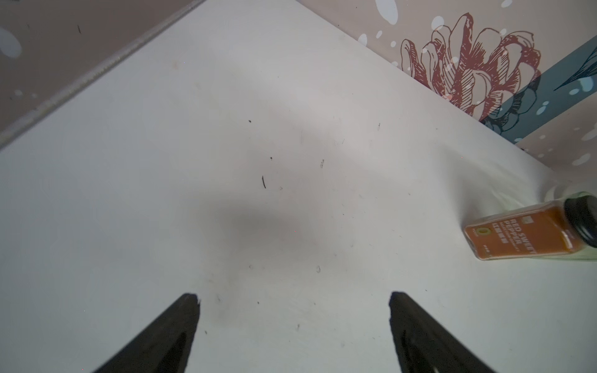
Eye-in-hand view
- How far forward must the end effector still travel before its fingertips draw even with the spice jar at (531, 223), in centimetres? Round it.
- Looks like 11 cm.
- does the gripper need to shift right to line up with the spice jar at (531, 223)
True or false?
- true
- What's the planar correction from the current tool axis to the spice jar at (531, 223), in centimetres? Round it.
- Move 24 cm to the right and 4 cm down.
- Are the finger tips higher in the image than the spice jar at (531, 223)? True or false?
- False.
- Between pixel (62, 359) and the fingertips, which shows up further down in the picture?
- Pixel (62, 359) is further down in the picture.
